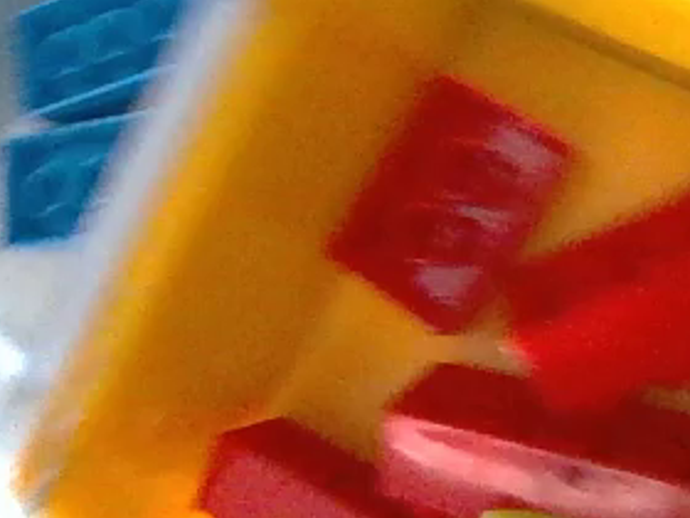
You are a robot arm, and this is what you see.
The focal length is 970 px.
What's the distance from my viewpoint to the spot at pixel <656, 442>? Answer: 7.5 in
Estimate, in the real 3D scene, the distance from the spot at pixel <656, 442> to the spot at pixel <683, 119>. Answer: 2.7 in
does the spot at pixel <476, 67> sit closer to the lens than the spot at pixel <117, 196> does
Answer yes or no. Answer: no
